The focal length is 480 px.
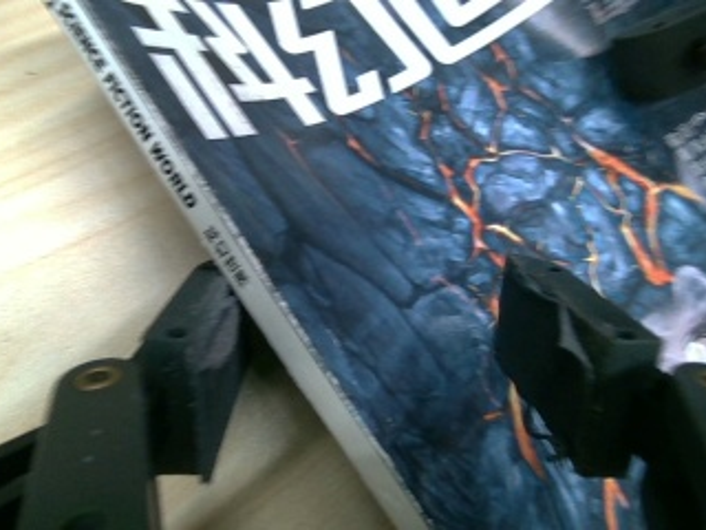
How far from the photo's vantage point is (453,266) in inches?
4.80

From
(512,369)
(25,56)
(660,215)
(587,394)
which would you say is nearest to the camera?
(587,394)

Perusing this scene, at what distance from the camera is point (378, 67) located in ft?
0.44

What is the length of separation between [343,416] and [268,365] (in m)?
0.03

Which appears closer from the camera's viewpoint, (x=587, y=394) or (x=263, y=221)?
(x=587, y=394)

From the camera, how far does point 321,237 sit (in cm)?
11.5

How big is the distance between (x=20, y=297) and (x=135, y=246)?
0.03 meters

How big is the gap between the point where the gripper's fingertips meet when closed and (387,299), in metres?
0.003

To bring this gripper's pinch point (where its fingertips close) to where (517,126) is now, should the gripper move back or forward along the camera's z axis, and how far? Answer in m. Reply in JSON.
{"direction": "forward", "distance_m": 0.025}

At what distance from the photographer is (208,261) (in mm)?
110

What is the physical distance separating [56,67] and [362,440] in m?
0.12

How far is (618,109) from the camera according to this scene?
0.15 metres

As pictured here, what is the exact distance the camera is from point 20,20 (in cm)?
12.1

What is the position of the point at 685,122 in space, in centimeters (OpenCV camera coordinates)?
(10.6, -4.6, 15.7)

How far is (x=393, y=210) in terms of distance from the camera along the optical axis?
12.4 cm

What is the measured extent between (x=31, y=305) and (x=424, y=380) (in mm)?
88

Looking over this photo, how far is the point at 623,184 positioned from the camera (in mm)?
143

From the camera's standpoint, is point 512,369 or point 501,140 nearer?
point 512,369

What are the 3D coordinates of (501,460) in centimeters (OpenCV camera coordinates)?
(3.4, 4.4, 11.0)

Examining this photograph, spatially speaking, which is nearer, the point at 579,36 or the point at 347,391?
the point at 347,391

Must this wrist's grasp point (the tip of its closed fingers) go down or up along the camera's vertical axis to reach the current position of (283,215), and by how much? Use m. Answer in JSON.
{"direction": "up", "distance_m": 0.019}

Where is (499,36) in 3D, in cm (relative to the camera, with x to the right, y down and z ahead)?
(4.5, -7.0, 14.8)

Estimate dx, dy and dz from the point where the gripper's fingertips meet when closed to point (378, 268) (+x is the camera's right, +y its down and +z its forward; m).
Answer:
(0.001, -0.007, 0.003)

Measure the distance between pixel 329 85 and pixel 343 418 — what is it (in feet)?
0.29

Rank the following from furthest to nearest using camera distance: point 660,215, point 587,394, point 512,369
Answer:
point 660,215, point 512,369, point 587,394

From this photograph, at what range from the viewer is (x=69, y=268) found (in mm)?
103

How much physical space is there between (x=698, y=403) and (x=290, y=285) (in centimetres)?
7.2
